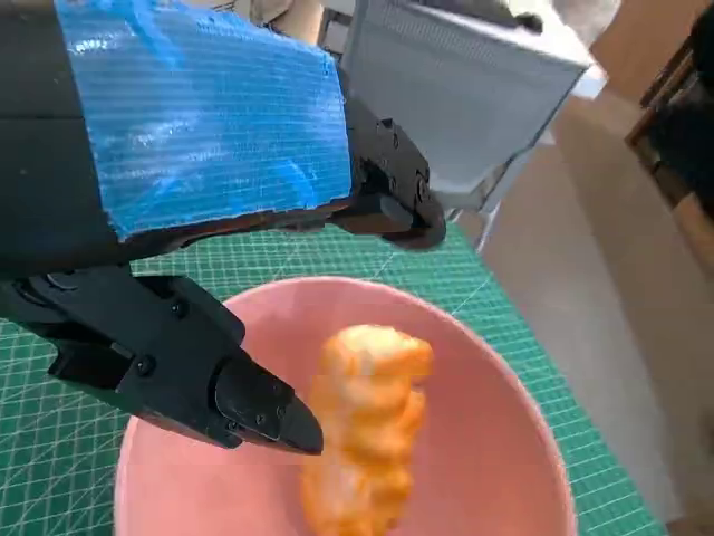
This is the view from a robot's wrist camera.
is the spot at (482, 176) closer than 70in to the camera Yep
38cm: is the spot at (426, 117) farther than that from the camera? Yep
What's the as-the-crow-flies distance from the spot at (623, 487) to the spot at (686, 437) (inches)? 50.7in
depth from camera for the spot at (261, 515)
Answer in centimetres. 22.7cm
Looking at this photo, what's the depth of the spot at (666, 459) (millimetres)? 1205mm
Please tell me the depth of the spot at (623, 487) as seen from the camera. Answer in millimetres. 313mm
